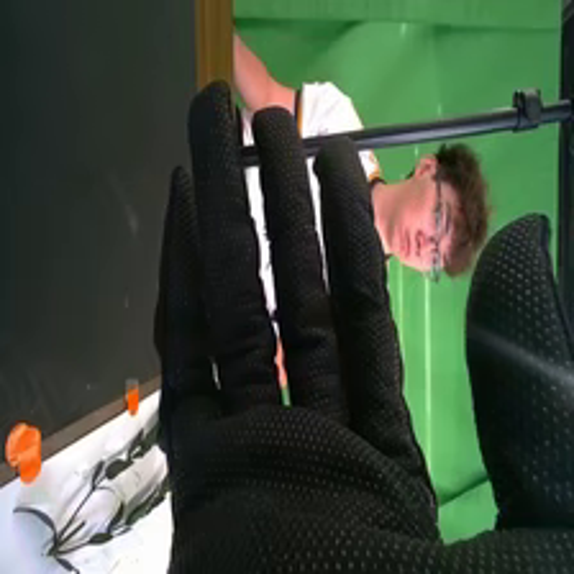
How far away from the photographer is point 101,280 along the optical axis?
209 millimetres

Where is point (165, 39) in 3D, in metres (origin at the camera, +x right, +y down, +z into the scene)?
(-0.125, -0.138, 0.288)

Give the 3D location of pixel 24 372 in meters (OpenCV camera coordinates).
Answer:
(-0.147, 0.027, 0.159)

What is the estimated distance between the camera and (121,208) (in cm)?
22.9

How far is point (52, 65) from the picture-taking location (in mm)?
181

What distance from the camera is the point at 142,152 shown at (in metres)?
0.253

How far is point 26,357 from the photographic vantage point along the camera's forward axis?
0.160m

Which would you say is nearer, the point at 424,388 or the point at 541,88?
the point at 541,88

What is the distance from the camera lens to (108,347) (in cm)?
21.3

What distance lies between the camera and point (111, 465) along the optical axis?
0.212 m

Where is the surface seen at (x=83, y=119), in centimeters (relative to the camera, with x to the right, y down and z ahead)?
(-14.3, -6.5, 19.9)

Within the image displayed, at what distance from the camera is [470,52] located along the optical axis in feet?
2.781

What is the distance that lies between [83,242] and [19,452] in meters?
0.079

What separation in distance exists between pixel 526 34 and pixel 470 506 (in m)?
0.947

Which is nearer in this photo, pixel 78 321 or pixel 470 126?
pixel 78 321

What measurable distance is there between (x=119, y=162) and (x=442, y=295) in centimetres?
123.6

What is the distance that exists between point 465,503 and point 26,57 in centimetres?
140.1

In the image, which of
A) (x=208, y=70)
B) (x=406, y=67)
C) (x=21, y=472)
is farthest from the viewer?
(x=406, y=67)

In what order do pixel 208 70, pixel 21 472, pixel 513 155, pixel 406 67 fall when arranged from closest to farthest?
1. pixel 21 472
2. pixel 208 70
3. pixel 406 67
4. pixel 513 155

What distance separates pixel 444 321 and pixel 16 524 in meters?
1.299

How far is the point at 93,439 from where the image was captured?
0.652 ft

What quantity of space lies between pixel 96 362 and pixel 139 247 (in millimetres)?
67

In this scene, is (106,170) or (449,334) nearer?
(106,170)
